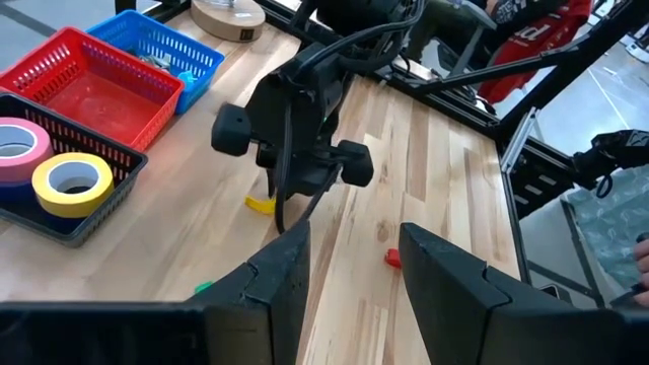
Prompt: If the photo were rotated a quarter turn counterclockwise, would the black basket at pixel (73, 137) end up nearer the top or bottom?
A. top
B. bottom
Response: B.

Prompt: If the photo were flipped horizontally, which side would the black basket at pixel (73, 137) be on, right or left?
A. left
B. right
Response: B.

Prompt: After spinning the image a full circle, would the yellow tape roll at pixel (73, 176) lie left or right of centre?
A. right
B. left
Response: B.

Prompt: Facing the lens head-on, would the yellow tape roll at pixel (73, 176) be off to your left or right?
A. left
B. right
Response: B.

